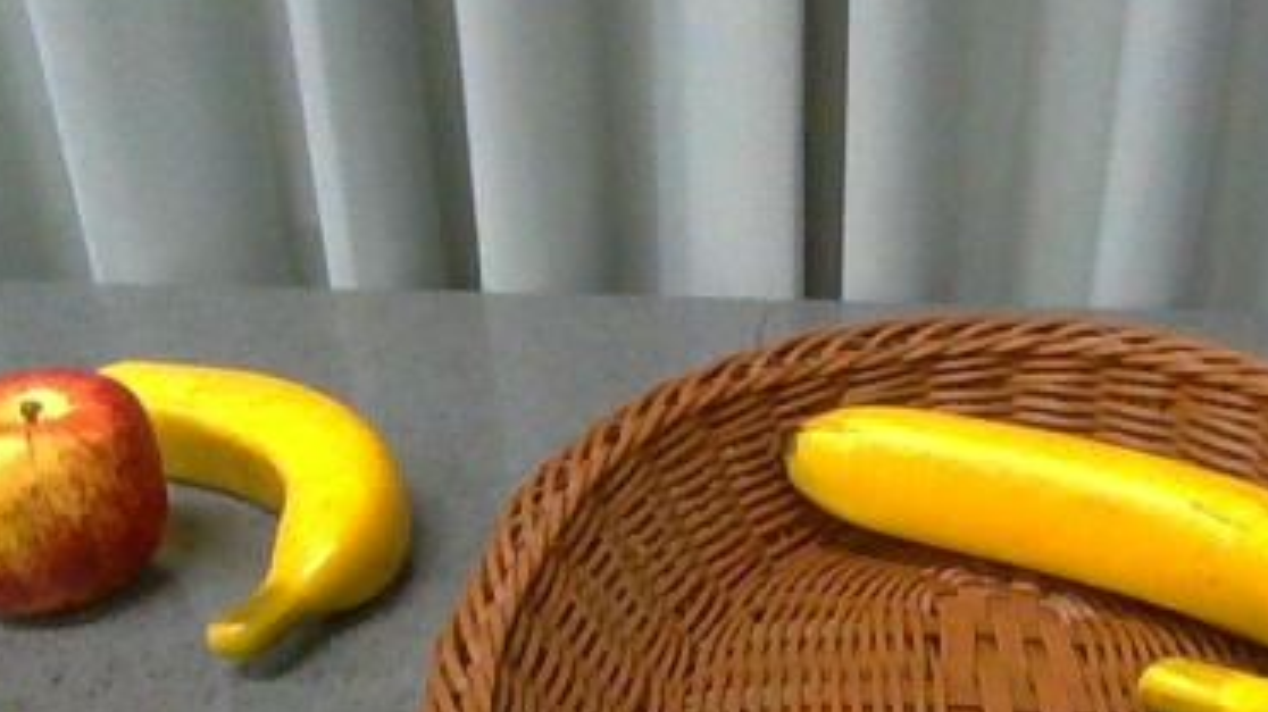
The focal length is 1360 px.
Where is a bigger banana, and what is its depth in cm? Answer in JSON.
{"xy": [1228, 550], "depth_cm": 34.5}
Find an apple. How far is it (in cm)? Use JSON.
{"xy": [32, 471], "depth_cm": 38.1}
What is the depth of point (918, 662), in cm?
36.7
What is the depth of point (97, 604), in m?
0.413
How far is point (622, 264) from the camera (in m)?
0.671
